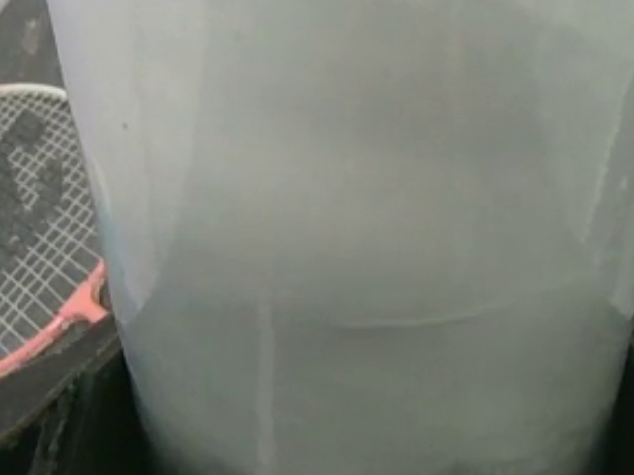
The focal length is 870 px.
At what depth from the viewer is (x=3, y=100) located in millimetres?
593

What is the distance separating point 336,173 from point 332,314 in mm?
15

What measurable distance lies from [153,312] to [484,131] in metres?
0.041

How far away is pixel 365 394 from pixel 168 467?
0.034 m

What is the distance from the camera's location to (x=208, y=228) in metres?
0.082

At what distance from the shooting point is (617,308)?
0.094 m

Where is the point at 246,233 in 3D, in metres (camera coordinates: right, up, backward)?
(-0.006, 0.000, -0.081)

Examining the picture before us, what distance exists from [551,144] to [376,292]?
0.069 feet

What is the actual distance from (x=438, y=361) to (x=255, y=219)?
23 mm

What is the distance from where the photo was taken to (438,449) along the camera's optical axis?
0.300ft

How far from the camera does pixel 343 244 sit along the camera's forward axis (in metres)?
0.079

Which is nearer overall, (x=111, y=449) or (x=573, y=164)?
(x=573, y=164)

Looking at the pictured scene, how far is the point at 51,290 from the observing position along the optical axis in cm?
48.2

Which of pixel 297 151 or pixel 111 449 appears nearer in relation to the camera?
pixel 297 151

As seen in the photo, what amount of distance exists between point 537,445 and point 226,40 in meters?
0.056

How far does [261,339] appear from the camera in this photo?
87 millimetres

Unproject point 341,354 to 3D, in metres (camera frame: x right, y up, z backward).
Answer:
(0.002, -0.011, -0.085)

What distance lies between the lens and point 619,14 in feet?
0.238

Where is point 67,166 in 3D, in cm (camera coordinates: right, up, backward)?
(-14.8, 4.3, -53.1)

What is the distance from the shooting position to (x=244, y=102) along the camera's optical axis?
0.074 meters
